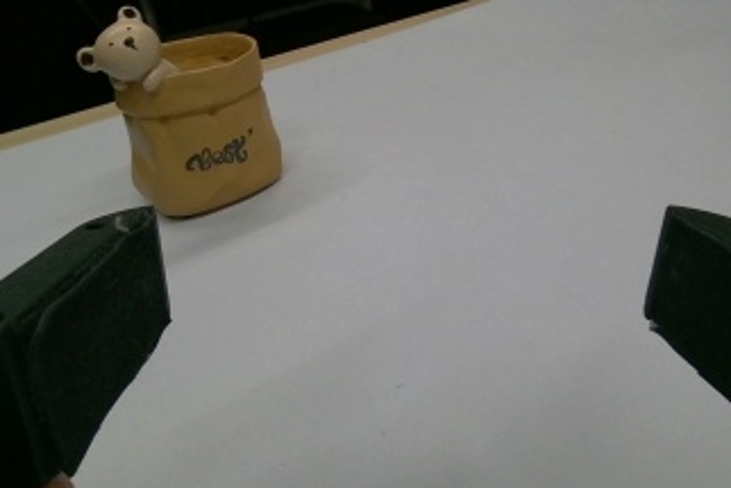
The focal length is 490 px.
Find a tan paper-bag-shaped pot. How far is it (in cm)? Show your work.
Location: (198, 125)
Endpoints: (128, 128), (260, 67)
Apparent size = √((260 − 128)² + (128 − 67)²) = 145 px
True size ≈ 7.2 cm
Depth = focal length × true size ÷ apparent size = 490 × 7.2 ÷ 145 = 24.3 cm
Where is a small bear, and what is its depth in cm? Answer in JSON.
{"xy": [125, 46], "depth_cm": 21.2}
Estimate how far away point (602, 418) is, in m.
0.16
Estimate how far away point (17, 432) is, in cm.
5.9
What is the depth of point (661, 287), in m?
0.09
